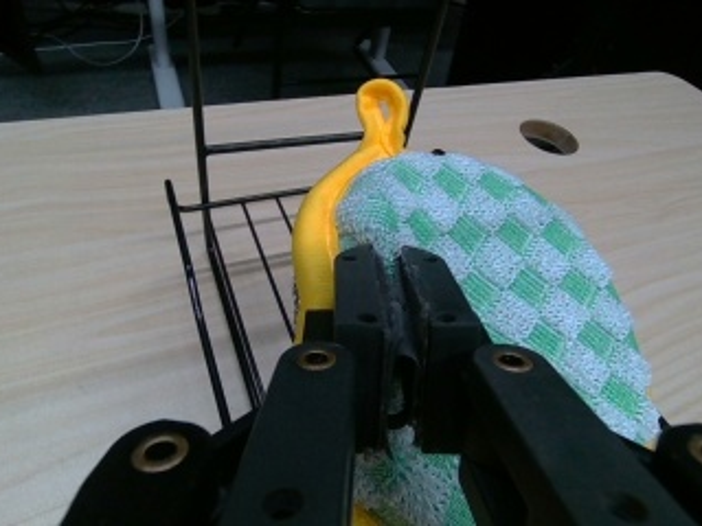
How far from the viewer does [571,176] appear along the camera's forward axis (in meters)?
0.363

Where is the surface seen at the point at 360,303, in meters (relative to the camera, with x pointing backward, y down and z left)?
(-0.086, 0.007, -0.002)

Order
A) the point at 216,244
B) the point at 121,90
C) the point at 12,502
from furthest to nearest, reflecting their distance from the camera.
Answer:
the point at 121,90
the point at 216,244
the point at 12,502

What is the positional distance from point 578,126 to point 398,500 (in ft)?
1.346

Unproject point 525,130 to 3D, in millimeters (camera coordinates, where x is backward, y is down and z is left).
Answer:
(-411, -114, -150)

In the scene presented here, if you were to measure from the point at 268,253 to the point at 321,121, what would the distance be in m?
0.140

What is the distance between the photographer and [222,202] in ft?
0.764

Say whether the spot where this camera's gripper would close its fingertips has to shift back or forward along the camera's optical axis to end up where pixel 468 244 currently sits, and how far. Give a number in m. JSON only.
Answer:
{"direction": "forward", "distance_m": 0.028}

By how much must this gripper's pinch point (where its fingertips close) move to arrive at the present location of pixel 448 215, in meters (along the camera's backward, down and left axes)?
(-0.033, -0.022, -0.022)

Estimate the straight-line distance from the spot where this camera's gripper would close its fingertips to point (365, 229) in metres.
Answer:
0.026

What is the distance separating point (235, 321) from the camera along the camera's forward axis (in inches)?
9.01

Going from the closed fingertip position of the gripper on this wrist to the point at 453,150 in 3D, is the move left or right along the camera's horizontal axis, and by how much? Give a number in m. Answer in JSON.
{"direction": "right", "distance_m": 0.068}

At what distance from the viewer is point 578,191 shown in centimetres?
35.2

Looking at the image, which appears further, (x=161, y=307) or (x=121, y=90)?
(x=121, y=90)

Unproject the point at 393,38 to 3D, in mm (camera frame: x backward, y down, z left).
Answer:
(-1885, -891, -168)

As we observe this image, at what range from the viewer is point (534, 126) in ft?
1.349

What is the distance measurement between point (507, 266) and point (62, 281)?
8.18 inches

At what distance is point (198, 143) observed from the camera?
0.682 ft

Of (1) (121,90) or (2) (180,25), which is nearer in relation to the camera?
(1) (121,90)

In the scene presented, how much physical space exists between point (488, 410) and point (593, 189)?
1.115ft

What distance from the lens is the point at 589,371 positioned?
12.3 cm

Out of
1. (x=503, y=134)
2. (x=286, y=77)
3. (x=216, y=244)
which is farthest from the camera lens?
(x=286, y=77)

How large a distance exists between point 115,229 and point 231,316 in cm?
8.8

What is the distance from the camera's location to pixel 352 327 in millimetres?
80

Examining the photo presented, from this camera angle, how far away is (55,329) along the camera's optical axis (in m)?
0.212

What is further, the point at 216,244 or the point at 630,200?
the point at 630,200

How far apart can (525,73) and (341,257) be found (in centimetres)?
142.2
